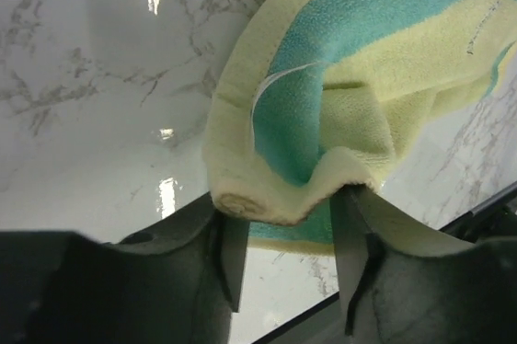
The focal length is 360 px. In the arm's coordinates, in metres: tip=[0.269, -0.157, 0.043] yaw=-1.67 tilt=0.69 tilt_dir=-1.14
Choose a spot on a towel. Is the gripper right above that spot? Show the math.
Towel: at (336, 75)
Going straight down, the gripper lands at: (245, 131)
Error right in the image ≈ 0.033 m
Error up in the image ≈ 0.030 m
Image right, in the arm's axes = (cos(yaw), sin(yaw)) = (cos(-1.67), sin(-1.67)) = (-0.099, -0.995)
Image up, in the arm's axes = (-sin(yaw), cos(yaw)) = (0.995, -0.099)
Move = error right * image right + error up * image up = 0.033 * (-0.099, -0.995) + 0.030 * (0.995, -0.099) = (0.027, -0.036) m
Target = tip + move = (0.269, -0.157) + (0.027, -0.036) = (0.296, -0.193) m
Distance to move = sqrt(0.027^2 + (-0.036)^2) = 0.045 m
Lined up (within 0.02 m)? 0.045 >= 0.02, so no
